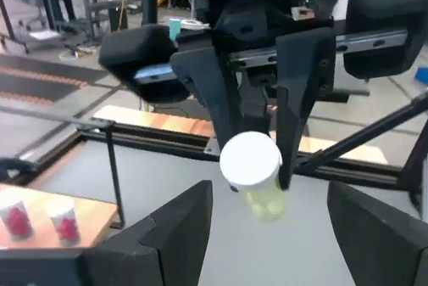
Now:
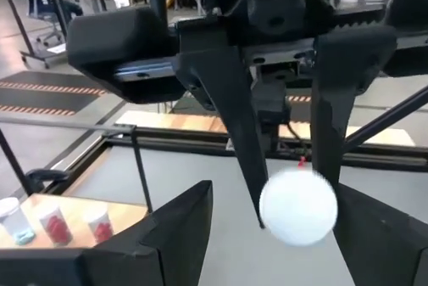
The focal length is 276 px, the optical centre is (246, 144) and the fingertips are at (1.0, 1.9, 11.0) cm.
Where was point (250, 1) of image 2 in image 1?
[225, 15]
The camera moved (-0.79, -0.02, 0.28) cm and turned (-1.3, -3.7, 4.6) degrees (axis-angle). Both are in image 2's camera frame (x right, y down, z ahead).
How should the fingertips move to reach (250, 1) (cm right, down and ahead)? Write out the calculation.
Same point in image 1: (225, 15)
Lens distortion: small
With the camera's turn undone = (225, 15) rotated by (1.3, 3.7, -4.6) degrees = (232, 9)
Disparity in x = 232 - 250 = -18 px
Pixels from centre = 232 - 246 = -14 px
Depth = (focal length * move right - pixels from centre * move ahead) / disparity = (276 * (-0.79) - (-14) * 0.28) / (-18) = (-218.04 - (-3.92)) / (-18) = -214.12 / (-18) = 11.9 cm
Right of the camera = (x - centre x) * depth / focal length = (250 - 246) * 11.9 / 276 = 0.2 cm
Down from the camera = (y - centre y) * depth / focal length = (1 - 144) * 11.9 / 276 = -6.2 cm
From the fingertips = (right, down, depth) - fingertips = (0.2, -6.2, 11.9) - (1.0, 1.9, 11.0) = (-0.8, -8.1, 0.9) cm
Between the fingers? no
